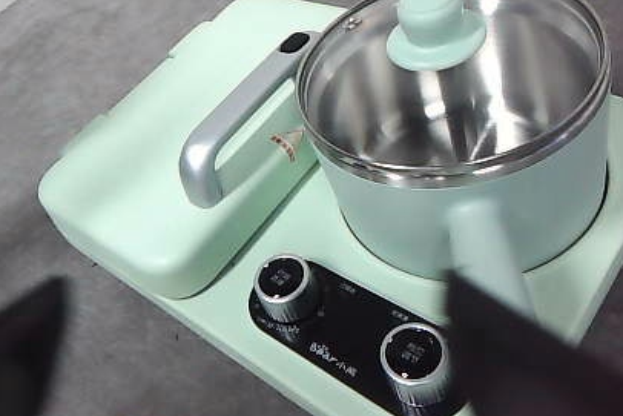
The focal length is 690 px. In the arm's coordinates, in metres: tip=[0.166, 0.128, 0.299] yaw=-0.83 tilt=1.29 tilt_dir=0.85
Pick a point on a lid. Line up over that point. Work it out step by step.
Lid: pixel (456, 77)
Spot straight below the gripper: below the picture
Offset right in the picture ≈ 0.064 m
Offset up in the picture ≈ 0.210 m
Picture right, in the arm's axes = (cos(yaw), sin(yaw)) = (cos(-0.83), sin(-0.83)) = (0.675, -0.738)
Picture up, in the arm's axes = (-sin(yaw), cos(yaw)) = (0.738, 0.675)
Move = offset right · picture right + offset up · picture up = 0.064 · (0.675, -0.738) + 0.210 · (0.738, 0.675) = (0.198, 0.095) m
New position = tip + move = (0.166, 0.128) + (0.198, 0.095) = (0.364, 0.223) m
Length of the move = √(0.198² + 0.095²) = 0.220 m
Already lined up (within 0.02 m)? 0.220 ≥ 0.02, so no
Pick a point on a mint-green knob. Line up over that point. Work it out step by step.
Mint-green knob: pixel (439, 33)
Spot straight below the gripper: below the picture
Offset right in the picture ≈ 0.060 m
Offset up in the picture ≈ 0.211 m
Picture right, in the arm's axes = (cos(yaw), sin(yaw)) = (cos(-0.83), sin(-0.83)) = (0.675, -0.738)
Picture up, in the arm's axes = (-sin(yaw), cos(yaw)) = (0.738, 0.675)
Move = offset right · picture right + offset up · picture up = 0.060 · (0.675, -0.738) + 0.211 · (0.738, 0.675) = (0.196, 0.098) m
New position = tip + move = (0.166, 0.128) + (0.196, 0.098) = (0.362, 0.226) m
Length of the move = √(0.196² + 0.098²) = 0.219 m
Already lined up (within 0.02 m)? 0.219 ≥ 0.02, so no
